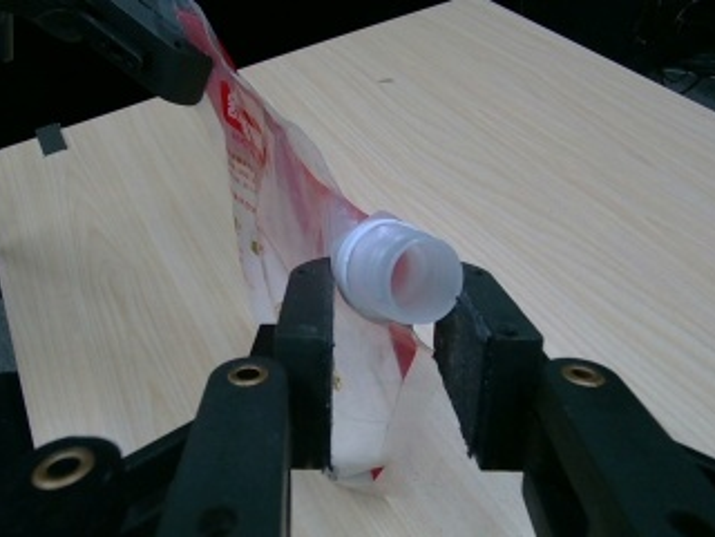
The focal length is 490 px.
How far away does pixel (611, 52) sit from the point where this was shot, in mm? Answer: Maybe 1450 mm.
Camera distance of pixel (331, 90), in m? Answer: I'd say 0.485 m.
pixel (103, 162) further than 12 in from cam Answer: Yes.
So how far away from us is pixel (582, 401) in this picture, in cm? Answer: That's 6.4 cm.
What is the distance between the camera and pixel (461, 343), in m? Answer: About 0.086 m from the camera.
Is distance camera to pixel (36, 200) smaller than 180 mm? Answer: No.
